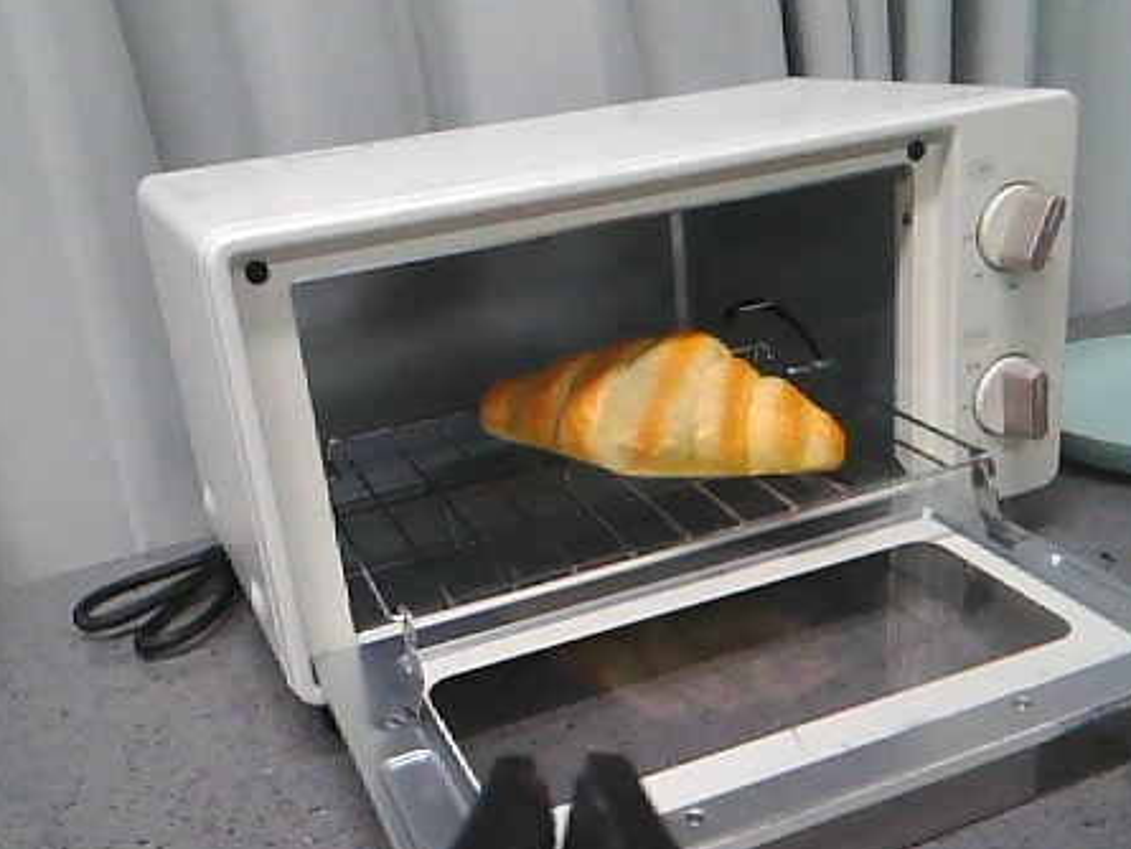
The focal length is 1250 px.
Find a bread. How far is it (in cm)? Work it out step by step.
Position in the image: (644, 407)
Endpoints: (663, 336), (663, 474)
Apparent size = 474 - 336 = 138 px
Physical size ≈ 5.7 cm
Depth = focal length × physical size / apparent size = 1250 × 5.7 / 138 = 51.6 cm
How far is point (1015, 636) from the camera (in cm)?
48.4
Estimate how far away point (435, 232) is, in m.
0.43
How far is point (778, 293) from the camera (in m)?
0.63
